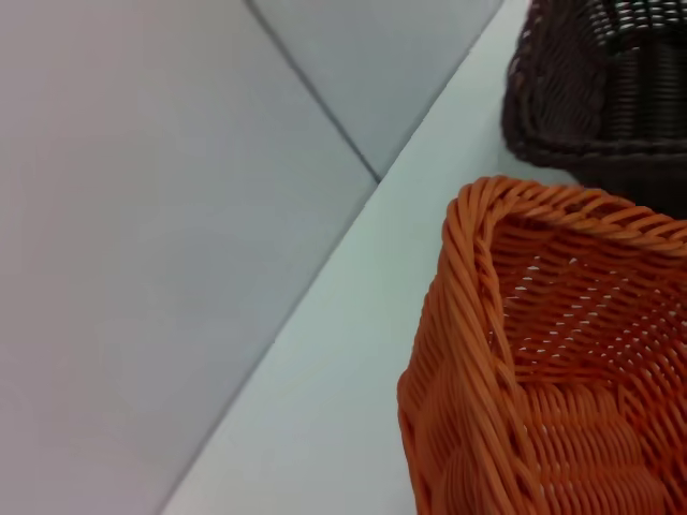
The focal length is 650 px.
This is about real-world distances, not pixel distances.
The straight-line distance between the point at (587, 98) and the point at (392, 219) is 16.6 centimeters.
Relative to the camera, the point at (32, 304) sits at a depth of 38.8 centimeters.
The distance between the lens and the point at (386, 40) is 53.8 centimeters.
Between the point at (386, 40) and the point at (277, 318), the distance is 24.4 centimeters.
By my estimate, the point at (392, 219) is 52.0 centimeters from the camera.
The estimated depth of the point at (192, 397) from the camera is 49.4 centimeters.
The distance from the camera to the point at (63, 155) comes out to 37.7 centimeters.
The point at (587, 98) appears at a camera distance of 47.0 centimeters.
